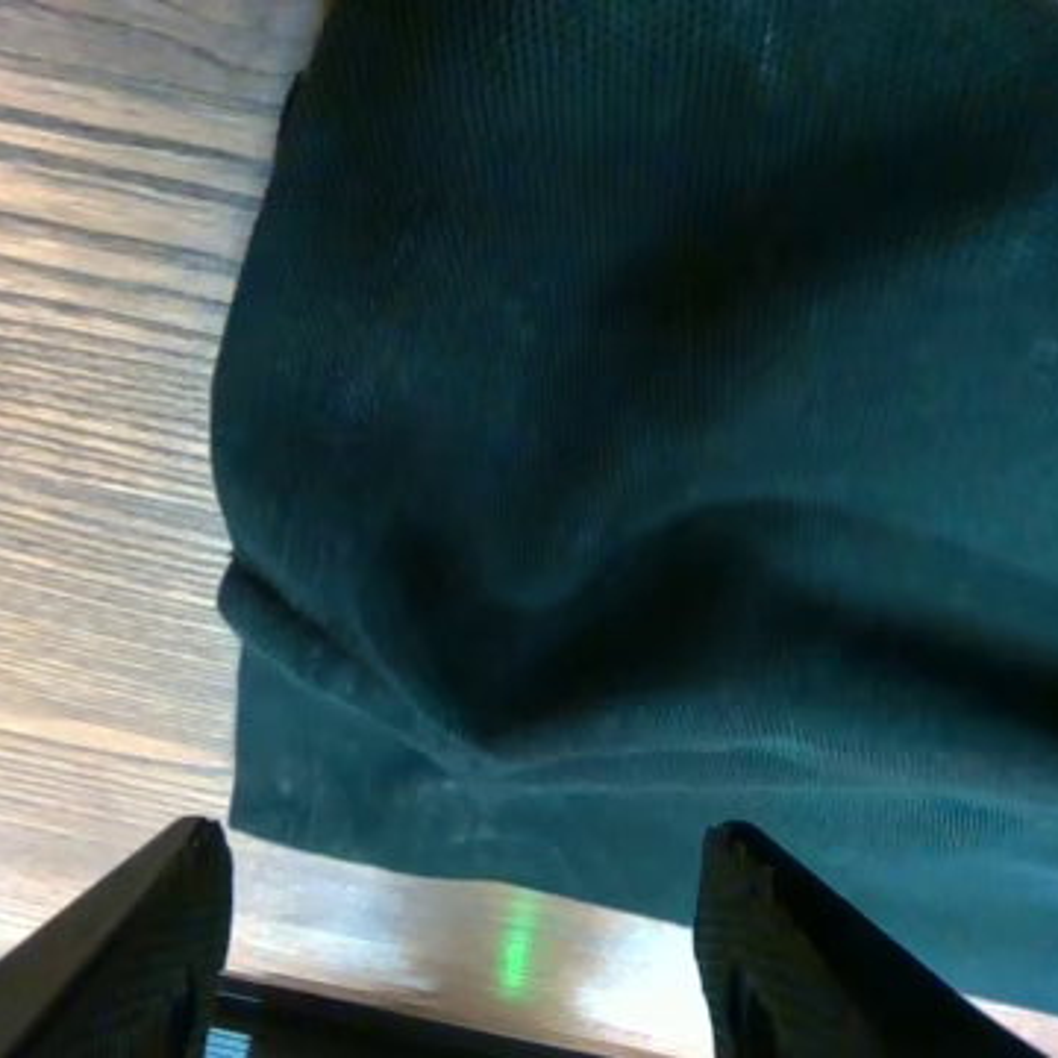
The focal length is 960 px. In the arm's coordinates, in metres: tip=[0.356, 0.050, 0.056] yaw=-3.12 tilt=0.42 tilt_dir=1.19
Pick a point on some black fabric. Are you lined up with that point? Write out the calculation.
Black fabric: at (806, 442)
Going straight down, the gripper lands at: (518, 545)
Gap right in the image: about 0.031 m
Gap up in the image: about 0.019 m
Image right, in the arm's axes = (cos(yaw), sin(yaw)) = (cos(-3.12), sin(-3.12)) = (-1.000, -0.022)
Image up, in the arm's axes = (-sin(yaw), cos(yaw)) = (0.022, -1.000)
Move = gap right * image right + gap up * image up = 0.031 * (-1.000, -0.022) + 0.019 * (0.022, -1.000) = (-0.031, -0.020) m
New position = tip + move = (0.356, 0.050) + (-0.031, -0.020) = (0.325, 0.030) m
Distance to move = sqrt((-0.031)^2 + (-0.020)^2) = 0.037 m
Lined up (within 0.02 m)? 0.037 >= 0.02, so no
